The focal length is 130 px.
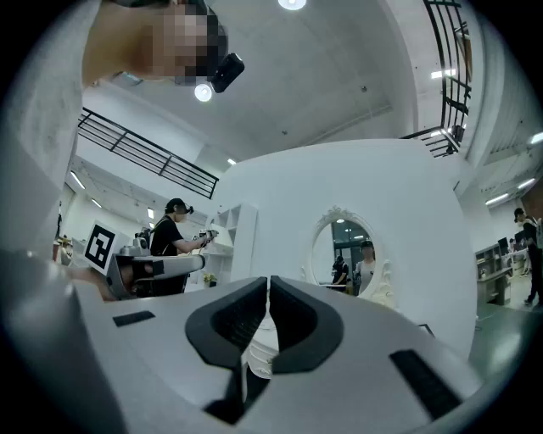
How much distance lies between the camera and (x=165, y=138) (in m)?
2.940

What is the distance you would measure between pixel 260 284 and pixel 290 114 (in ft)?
15.987

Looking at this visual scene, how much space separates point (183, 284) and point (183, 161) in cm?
418.4

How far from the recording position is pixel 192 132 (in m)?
3.644

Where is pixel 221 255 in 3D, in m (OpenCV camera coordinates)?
(-0.685, 0.534, 1.577)

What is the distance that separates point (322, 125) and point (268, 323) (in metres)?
5.109

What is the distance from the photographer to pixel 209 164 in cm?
420.1

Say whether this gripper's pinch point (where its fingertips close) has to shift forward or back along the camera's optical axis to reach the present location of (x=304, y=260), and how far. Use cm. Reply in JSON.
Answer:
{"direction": "forward", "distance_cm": 86.7}

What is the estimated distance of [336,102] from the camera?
2.913 meters

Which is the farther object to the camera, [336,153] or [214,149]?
[214,149]

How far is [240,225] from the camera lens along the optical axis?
1.462 metres

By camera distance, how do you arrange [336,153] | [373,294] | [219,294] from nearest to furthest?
[219,294] < [373,294] < [336,153]

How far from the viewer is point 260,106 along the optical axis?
11.168 ft

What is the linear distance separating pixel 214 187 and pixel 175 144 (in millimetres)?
1945

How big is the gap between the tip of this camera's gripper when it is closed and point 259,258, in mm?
1348

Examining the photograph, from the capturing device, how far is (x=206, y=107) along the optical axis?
10.435ft

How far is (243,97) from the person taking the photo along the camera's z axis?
122.16 inches

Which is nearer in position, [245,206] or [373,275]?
[373,275]

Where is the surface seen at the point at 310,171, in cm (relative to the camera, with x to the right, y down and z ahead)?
(39.4, -46.5, 130.9)

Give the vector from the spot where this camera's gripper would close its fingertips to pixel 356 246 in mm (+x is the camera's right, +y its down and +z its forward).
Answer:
(594, 168, 692)

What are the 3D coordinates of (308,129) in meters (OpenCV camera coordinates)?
(1.232, -3.012, 3.940)

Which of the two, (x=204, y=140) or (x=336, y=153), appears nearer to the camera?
(x=336, y=153)

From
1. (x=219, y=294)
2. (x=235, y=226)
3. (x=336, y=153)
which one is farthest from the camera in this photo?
(x=235, y=226)

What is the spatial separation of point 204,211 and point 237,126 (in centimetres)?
325.8

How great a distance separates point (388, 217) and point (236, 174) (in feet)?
9.401

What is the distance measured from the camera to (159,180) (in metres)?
2.530

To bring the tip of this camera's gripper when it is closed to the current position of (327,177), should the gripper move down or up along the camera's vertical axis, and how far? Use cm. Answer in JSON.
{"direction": "up", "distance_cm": 40.3}
